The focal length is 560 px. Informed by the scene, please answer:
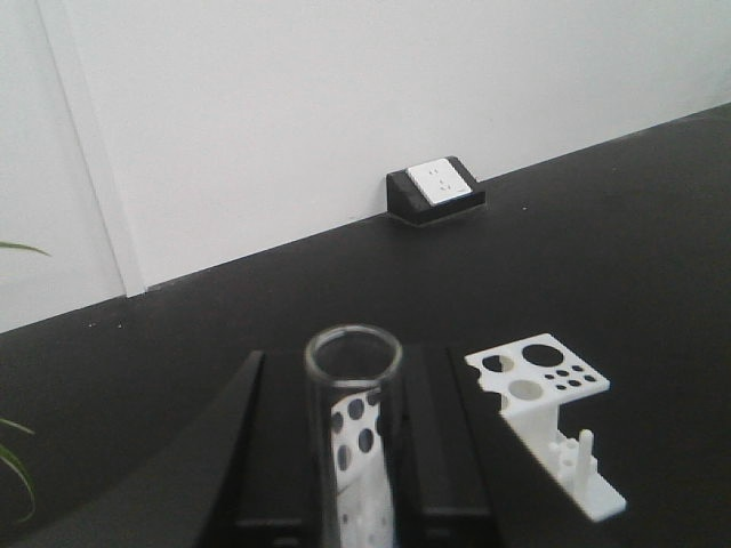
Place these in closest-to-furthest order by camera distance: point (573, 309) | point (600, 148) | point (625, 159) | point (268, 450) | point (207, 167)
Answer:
1. point (268, 450)
2. point (573, 309)
3. point (207, 167)
4. point (625, 159)
5. point (600, 148)

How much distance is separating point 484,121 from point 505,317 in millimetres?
501

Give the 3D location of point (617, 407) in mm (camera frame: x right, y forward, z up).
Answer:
(234, 510, -140)

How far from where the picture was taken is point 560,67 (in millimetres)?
1095

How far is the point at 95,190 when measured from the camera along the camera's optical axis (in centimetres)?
72.0

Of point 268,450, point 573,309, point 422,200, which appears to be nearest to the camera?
point 268,450

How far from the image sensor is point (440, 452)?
0.08 meters

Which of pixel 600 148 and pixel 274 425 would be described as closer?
pixel 274 425

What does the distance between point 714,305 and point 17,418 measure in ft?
2.47

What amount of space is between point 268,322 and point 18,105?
0.38 metres

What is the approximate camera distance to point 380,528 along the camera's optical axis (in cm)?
9.7

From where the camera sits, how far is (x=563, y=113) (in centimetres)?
114.4

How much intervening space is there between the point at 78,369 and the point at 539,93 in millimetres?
914

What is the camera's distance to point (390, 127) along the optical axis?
3.056 feet

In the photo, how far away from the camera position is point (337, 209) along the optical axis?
3.058 feet

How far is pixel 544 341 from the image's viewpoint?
453 millimetres

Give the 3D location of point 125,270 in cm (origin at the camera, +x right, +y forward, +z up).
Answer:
(-31.4, 77.1, -2.7)

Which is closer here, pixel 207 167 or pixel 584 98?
pixel 207 167

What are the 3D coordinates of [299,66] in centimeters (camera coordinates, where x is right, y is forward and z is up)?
(-8.1, 81.6, 26.6)

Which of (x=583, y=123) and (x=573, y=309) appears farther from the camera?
(x=583, y=123)

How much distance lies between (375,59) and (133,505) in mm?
873

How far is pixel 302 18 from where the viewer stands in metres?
0.80

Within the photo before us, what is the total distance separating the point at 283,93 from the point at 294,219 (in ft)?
0.64
